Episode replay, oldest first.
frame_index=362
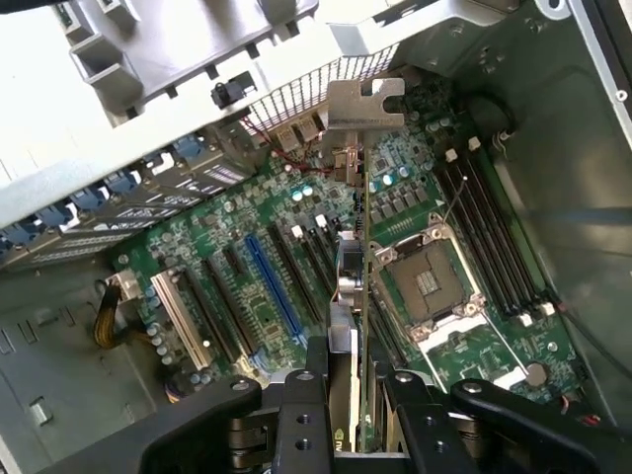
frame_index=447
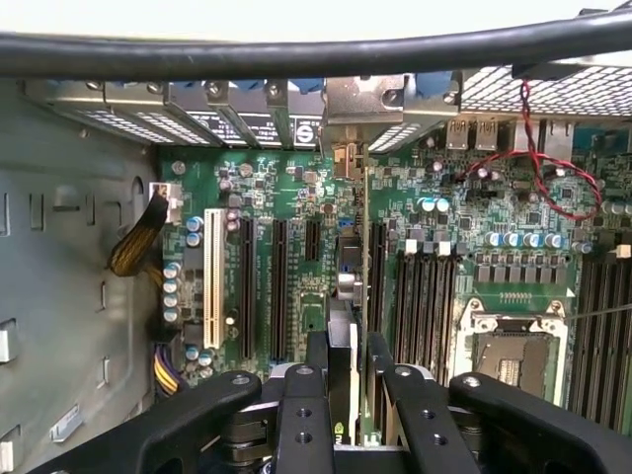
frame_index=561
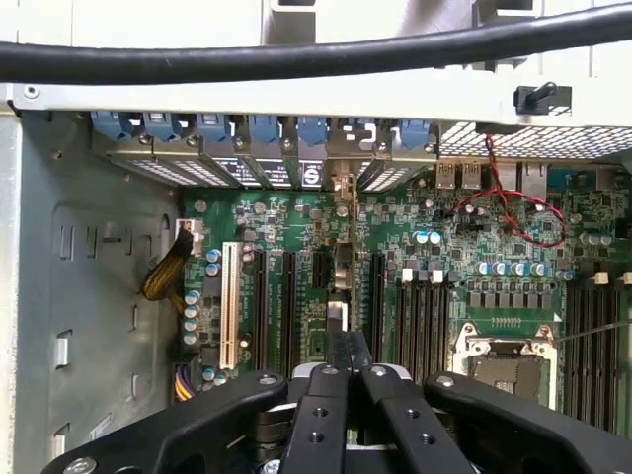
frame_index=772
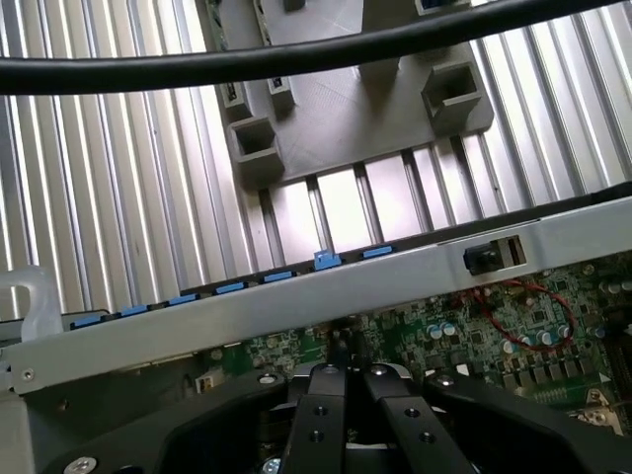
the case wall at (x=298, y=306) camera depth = 0.130 m
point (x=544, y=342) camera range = 0.259 m
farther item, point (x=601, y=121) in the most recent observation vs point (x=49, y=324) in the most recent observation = Point (x=601, y=121) in the most recent observation
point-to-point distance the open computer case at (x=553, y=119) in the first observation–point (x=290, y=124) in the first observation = 0.174 m
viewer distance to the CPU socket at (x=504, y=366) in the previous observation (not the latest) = 0.275 m
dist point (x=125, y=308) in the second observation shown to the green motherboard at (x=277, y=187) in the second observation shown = 0.113 m
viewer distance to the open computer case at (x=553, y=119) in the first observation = 0.223 m
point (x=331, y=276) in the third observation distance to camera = 0.270 m
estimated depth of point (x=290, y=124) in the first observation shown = 0.296 m
